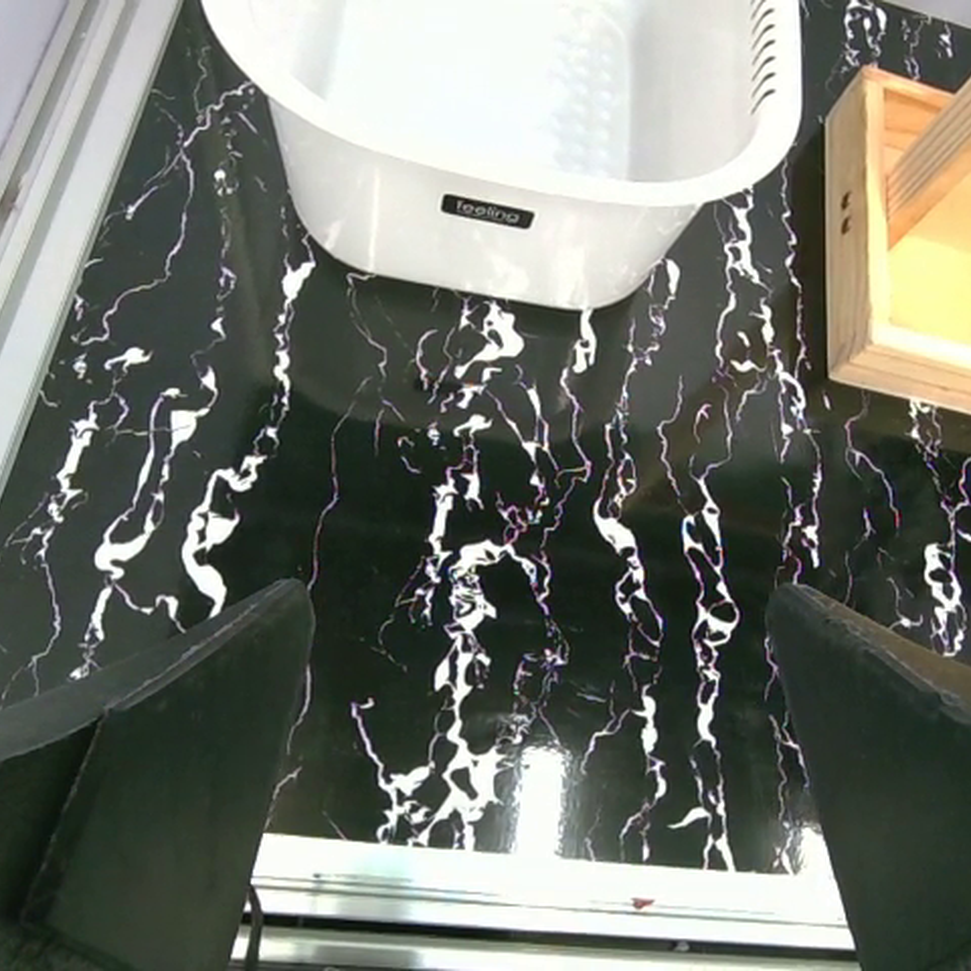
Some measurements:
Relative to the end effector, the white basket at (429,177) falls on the left.
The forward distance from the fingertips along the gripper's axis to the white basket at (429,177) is 27.5 cm.
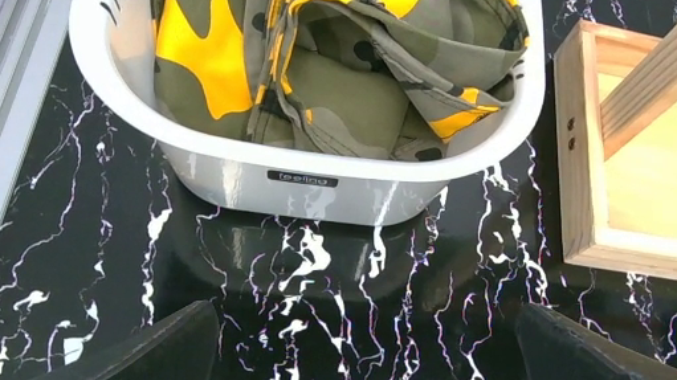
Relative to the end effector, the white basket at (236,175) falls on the left.
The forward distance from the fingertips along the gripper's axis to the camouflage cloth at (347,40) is 23.9 cm.
